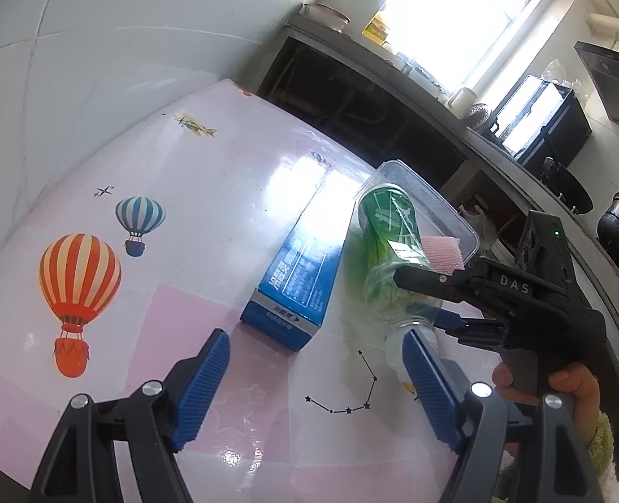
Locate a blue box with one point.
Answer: (x=297, y=277)
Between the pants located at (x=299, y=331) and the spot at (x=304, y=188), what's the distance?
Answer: I can't spot any pants.
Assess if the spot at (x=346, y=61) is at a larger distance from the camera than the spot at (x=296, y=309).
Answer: yes
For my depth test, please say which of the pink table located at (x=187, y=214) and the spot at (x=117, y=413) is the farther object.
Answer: the pink table located at (x=187, y=214)
